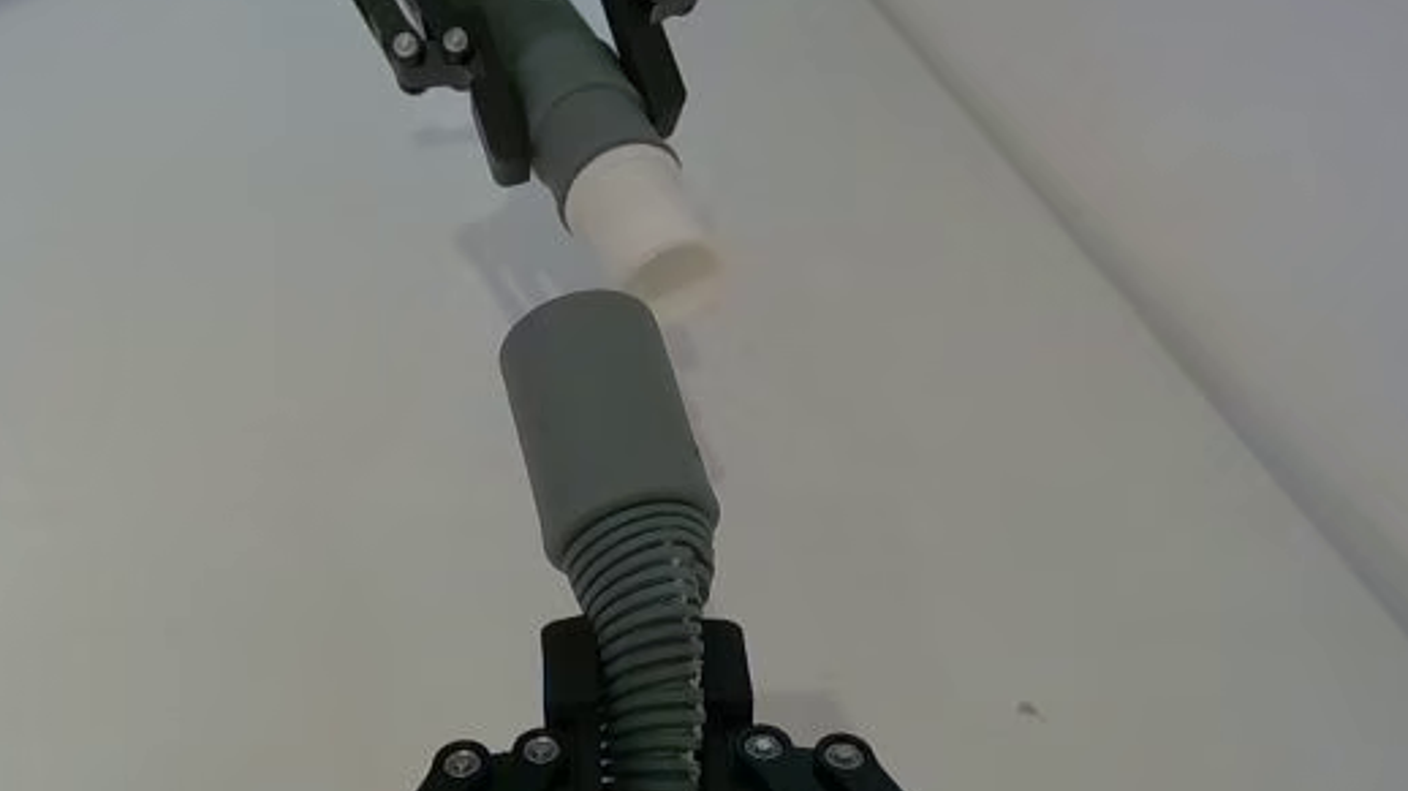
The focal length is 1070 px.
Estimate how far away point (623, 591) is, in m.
0.163
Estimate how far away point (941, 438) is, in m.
0.415
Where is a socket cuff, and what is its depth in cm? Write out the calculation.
Pixel: (591, 428)
Edge pixels: (522, 446), (681, 399)
Apparent span = √((681 − 522)² + (446 − 399)²) = 166 px
True span ≈ 2.7 cm
Distance from the camera = focal length × true span / apparent span = 1070 × 2.7 / 166 = 17.4 cm
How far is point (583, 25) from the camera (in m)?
0.221
